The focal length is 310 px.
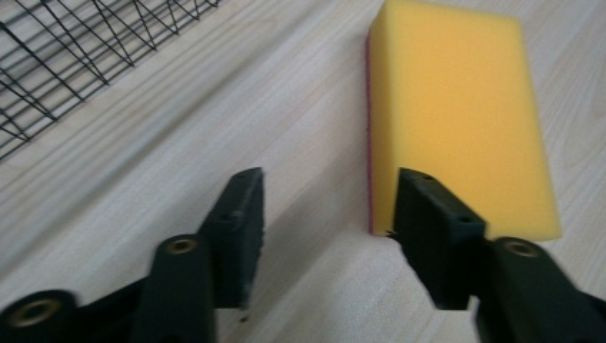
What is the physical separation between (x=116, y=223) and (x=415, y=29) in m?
0.154

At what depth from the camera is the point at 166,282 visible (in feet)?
0.188

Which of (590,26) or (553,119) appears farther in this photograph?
(590,26)

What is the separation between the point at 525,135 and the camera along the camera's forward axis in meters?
0.133

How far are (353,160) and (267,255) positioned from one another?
0.197ft

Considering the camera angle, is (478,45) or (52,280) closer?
(52,280)

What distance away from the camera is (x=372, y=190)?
0.146 metres

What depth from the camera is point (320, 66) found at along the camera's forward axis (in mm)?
162

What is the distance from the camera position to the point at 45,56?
0.459ft

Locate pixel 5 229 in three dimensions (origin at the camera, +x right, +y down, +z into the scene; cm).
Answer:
(-11.7, 2.3, 12.1)

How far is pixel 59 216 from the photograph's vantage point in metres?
0.125

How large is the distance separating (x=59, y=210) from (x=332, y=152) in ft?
0.392

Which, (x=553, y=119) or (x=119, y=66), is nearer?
(x=119, y=66)

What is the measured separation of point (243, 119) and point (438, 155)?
3.46 inches

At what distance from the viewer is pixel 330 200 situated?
14.5 centimetres

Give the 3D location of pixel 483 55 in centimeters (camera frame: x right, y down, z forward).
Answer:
(8.3, -5.3, 14.1)

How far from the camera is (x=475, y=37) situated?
14.3 centimetres
